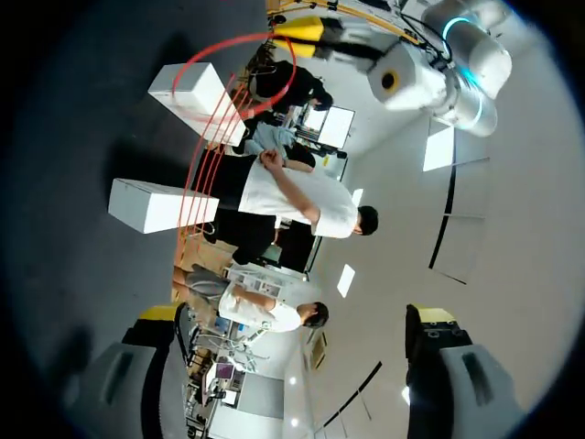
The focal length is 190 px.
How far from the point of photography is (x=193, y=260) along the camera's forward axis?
8.112ft

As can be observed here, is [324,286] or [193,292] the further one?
[324,286]

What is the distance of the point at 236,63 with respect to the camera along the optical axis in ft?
1.384

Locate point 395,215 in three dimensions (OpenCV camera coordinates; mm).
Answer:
(1601, -63, 2691)

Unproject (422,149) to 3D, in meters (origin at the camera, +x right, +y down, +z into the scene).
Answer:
(1.986, -1.085, 2.336)

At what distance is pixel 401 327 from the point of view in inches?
65.04

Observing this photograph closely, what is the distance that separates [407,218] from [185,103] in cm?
277.9

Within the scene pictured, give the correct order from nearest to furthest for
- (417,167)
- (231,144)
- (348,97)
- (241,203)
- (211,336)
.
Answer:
(231,144)
(241,203)
(211,336)
(417,167)
(348,97)

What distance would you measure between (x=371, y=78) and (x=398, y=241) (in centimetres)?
268.8

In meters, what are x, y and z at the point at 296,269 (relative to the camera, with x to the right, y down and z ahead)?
(0.043, 0.616, 2.309)

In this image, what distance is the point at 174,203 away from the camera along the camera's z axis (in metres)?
0.288

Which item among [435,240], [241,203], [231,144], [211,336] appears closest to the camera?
[231,144]

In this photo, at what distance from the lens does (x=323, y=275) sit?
524.6 centimetres

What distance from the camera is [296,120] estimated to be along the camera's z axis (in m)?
2.099

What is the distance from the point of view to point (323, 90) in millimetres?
1490

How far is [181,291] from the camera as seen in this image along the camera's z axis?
1.438m

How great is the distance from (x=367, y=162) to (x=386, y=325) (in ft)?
13.500

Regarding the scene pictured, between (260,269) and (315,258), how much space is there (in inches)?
65.20

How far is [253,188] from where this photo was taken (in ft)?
3.113

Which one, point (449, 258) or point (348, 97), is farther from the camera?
point (348, 97)

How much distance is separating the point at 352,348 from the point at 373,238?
192.0 cm

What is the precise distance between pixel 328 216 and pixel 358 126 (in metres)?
3.733
